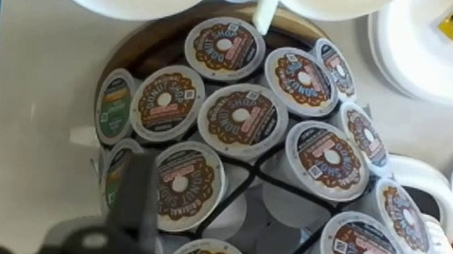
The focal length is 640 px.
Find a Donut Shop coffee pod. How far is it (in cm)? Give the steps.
Location: (167, 101)
Edges: (151, 142), (182, 65)
Span in the image = √((182 − 151)² + (142 − 65)²) = 83 px
Actual span ≈ 4.9 cm
Distance from the camera = focal length × actual span ÷ span in the image = 640 × 4.9 ÷ 83 = 37.8 cm
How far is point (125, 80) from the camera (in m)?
0.401
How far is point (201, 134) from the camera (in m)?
0.336
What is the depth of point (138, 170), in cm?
14.6
